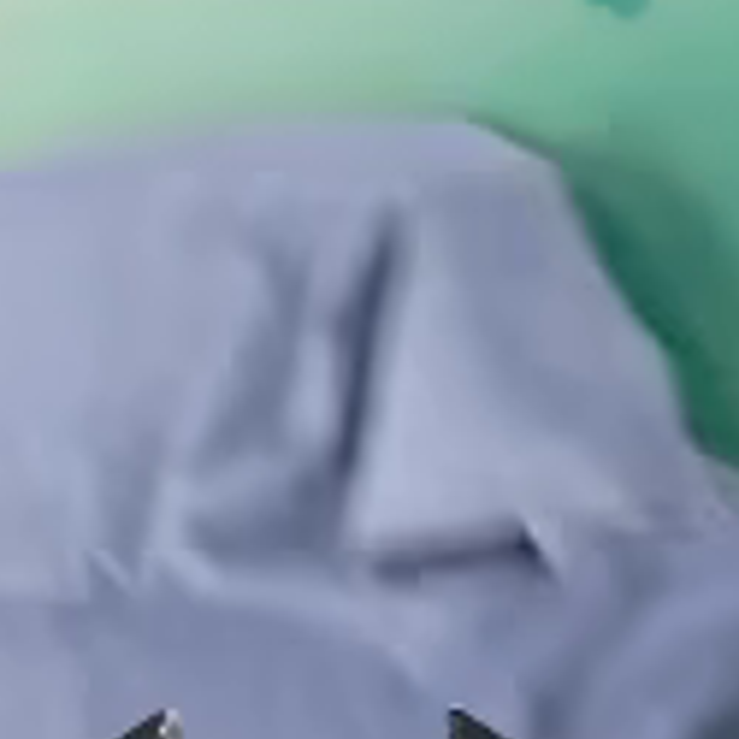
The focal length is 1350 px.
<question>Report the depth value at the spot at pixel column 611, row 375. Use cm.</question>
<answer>31.4cm</answer>
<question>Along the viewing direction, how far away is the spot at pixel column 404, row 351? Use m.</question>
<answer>0.336m</answer>
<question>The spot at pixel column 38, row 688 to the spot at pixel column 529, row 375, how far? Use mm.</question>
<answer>169mm</answer>
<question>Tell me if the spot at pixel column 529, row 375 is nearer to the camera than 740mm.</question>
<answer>yes</answer>
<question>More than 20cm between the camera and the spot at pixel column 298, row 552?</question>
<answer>yes</answer>
